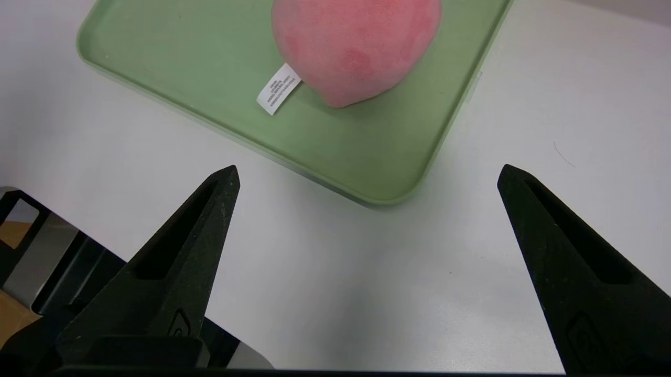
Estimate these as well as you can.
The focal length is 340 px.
1. Find the depth of pixel column 404, row 183.
about 10.6 inches
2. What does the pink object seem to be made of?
soft plush fabric
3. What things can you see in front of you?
a green tray, a pink plush toy with a white tag, a white table
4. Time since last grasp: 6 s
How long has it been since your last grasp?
6 s
5. Say the depth of the pink plush peach at column 357, row 41.
about 8.8 inches
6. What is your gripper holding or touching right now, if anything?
nothing, the jaws are open and empty
